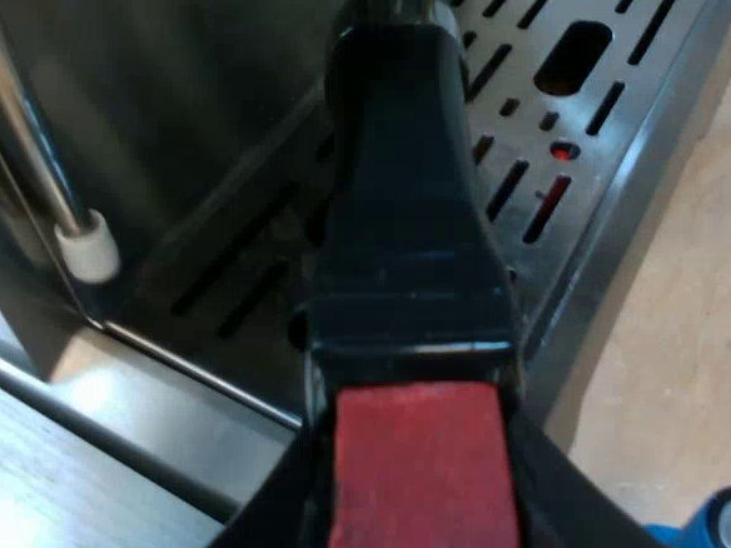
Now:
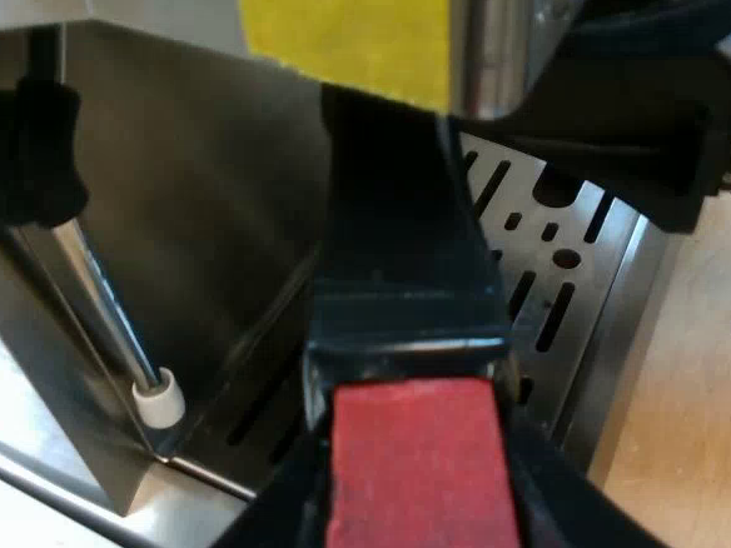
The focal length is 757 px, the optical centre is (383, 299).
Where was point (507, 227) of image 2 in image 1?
[502, 112]
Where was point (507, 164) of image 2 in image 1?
[508, 48]
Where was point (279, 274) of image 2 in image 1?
[244, 140]
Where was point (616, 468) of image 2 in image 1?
[596, 384]
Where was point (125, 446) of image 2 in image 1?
[51, 301]
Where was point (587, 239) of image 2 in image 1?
[590, 131]
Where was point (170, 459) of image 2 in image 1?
[105, 325]
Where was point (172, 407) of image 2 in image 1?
[103, 256]
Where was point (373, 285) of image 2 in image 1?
moved
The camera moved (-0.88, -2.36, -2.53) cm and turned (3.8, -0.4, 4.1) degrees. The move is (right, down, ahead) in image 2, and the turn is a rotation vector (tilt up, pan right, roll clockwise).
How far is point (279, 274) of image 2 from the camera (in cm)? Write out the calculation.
Match in image 1: (244, 140)
Lens distortion: small
With the camera's turn undone = (244, 140) rotated by (-3.8, 0.4, -4.1) degrees = (242, 202)
Disparity in y = 202 - 274 = -72 px
Pixels from centre = 202 - 299 = -97 px
Depth = (focal length * move down - pixels from centre * move ahead) / disparity = (757 * (-2.36) - (-97) * (-2.53)) / (-72) = (-1786.52 - 245.41) / (-72) = -2031.93 / (-72) = 28.2 cm
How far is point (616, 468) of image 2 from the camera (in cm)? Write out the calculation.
Match in image 1: (596, 384)
Lens distortion: small
With the camera's turn undone = (596, 384) rotated by (-3.8, 0.4, -4.1) degrees = (611, 420)
Disparity in y = 420 - 468 = -48 px
Pixels from centre = 420 - 299 = 121 px
Depth = (focal length * move down - pixels from centre * move ahead) / disparity = (757 * (-2.36) - 121 * (-2.53)) / (-48) = (-1786.52 - (-306.13)) / (-48) = -1480.39 / (-48) = 30.8 cm
